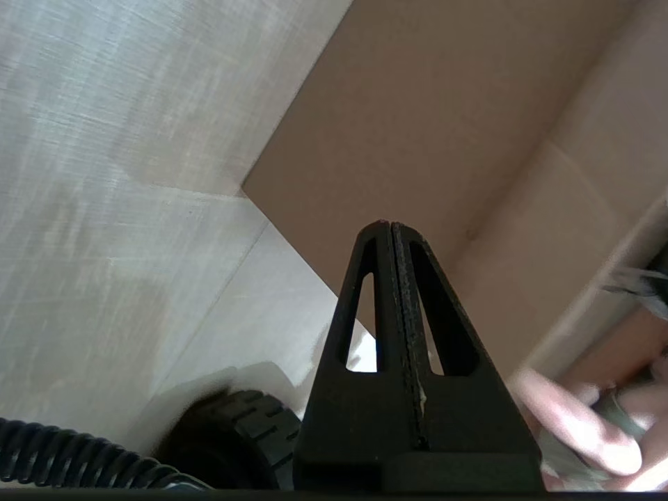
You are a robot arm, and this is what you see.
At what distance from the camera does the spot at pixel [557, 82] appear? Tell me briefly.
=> From the lens, the spot at pixel [557, 82] is about 16.6 cm away.
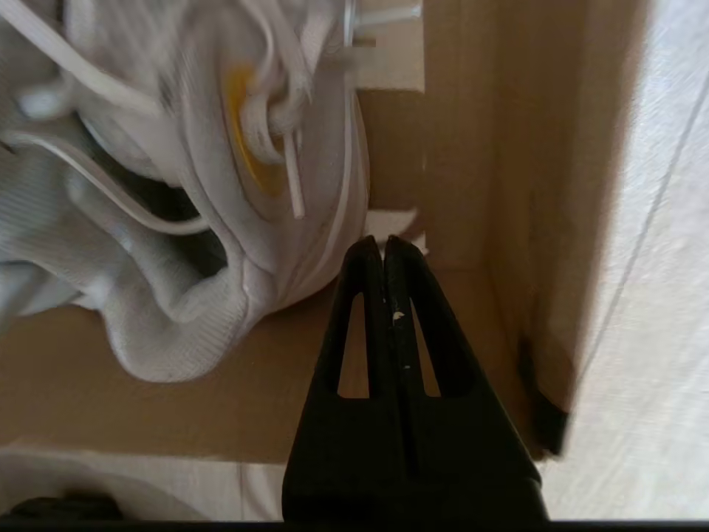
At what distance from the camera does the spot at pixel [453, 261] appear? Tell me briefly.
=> From the lens, the spot at pixel [453, 261] is about 22.4 cm away.
